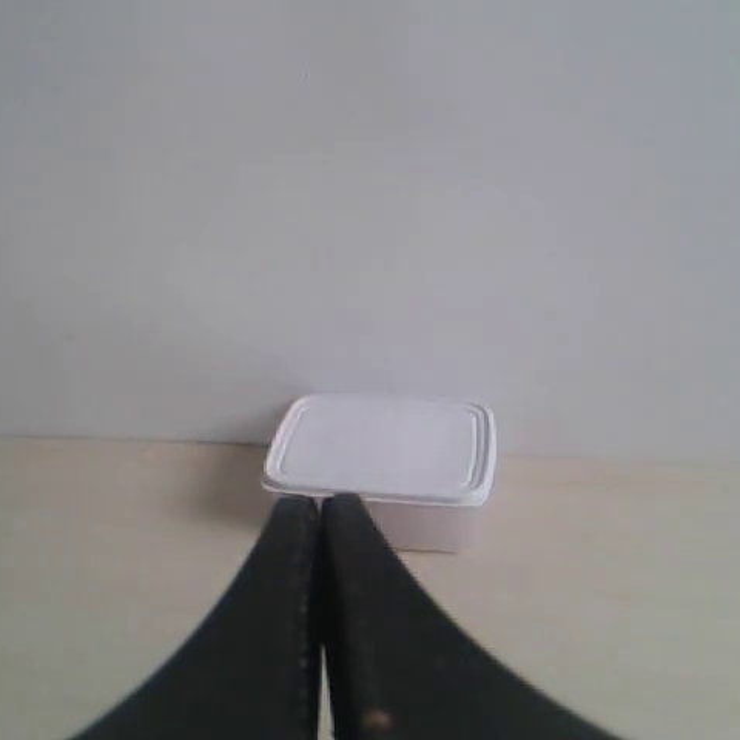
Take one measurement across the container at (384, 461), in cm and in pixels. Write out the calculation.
Actual size ≈ 18.7 cm
Opposite edges: (266, 459), (493, 480)
Size in the image = √((493 − 266)² + (480 − 459)²) = 228 px
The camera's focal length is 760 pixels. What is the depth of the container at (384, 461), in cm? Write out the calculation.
Distance = focal length × actual size / size in the image = 760 × 18.7 / 228 = 62.3 cm
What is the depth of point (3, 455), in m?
0.79
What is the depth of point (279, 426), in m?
0.73
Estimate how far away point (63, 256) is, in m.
0.67
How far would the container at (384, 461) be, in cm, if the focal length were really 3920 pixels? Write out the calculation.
Distance = focal length × actual size / size in the image = 3920 × 18.7 / 228 = 321.5 cm
